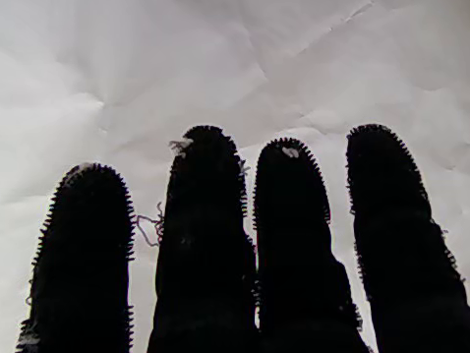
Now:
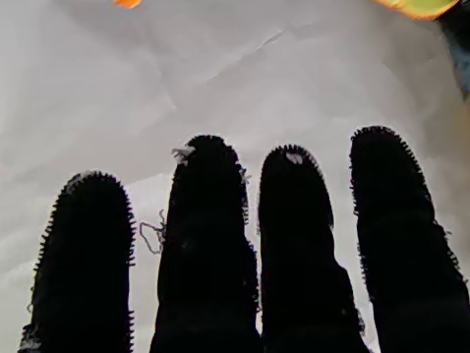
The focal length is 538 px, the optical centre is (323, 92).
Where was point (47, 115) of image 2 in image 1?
[148, 87]
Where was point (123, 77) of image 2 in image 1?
[217, 50]
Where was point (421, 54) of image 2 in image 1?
out of view
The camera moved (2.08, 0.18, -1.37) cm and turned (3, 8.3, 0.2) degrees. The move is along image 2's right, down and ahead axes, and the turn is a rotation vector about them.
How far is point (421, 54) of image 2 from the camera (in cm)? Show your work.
Match in image 1: out of view, so can't triangulate
Estimated depth ≈ 116.4 cm
